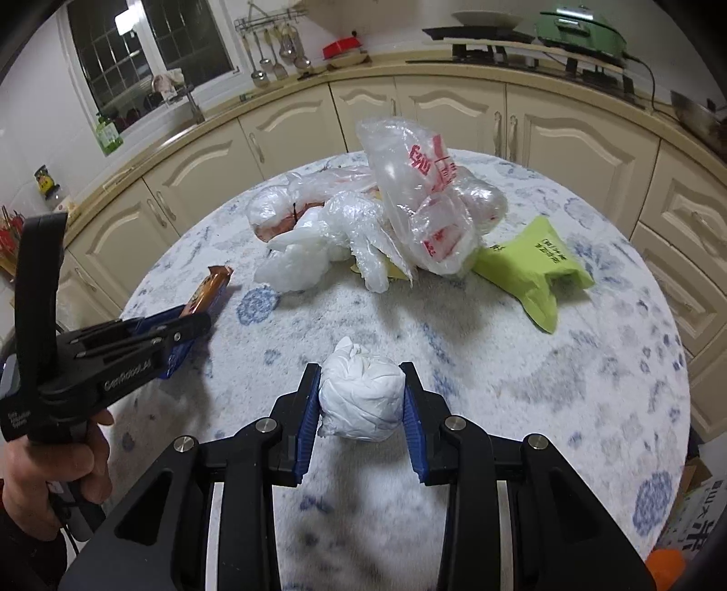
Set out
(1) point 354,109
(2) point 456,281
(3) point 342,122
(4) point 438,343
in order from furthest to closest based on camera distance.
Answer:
1. (3) point 342,122
2. (1) point 354,109
3. (2) point 456,281
4. (4) point 438,343

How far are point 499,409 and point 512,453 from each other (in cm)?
6.7

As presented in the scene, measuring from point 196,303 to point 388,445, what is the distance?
169mm

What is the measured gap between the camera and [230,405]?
0.522 feet

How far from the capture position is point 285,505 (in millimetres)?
115

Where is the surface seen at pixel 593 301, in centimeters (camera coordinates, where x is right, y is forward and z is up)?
(16.2, 14.2, -0.2)

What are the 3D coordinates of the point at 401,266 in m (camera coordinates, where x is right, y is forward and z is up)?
(0.022, 0.139, 0.016)

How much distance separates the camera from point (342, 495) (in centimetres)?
11.4

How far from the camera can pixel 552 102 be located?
0.399 m

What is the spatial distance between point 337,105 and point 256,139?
1.288 ft

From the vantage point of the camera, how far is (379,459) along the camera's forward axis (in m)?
0.123

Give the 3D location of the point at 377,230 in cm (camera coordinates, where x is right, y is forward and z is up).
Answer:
(1.1, 14.7, 3.6)

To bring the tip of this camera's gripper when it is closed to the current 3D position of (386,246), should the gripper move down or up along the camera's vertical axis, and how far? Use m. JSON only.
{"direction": "up", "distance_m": 0.063}

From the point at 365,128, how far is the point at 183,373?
0.210 metres

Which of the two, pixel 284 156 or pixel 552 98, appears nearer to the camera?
pixel 552 98

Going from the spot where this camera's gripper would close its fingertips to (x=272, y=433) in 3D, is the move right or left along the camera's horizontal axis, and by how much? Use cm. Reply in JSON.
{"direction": "left", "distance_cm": 2.5}

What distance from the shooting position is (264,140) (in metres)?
0.958

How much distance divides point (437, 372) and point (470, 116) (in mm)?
775

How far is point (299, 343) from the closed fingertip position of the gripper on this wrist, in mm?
64

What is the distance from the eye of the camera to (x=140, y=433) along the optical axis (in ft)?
0.505

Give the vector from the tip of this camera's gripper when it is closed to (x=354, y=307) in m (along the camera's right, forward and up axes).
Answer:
(-0.003, 0.058, 0.030)

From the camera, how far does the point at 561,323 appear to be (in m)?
0.141

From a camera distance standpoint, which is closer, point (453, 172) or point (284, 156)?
point (453, 172)

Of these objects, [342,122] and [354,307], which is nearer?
[354,307]

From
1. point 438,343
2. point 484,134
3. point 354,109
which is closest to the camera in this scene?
point 438,343

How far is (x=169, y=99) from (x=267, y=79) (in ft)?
1.999

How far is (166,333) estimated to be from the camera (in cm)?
15.0
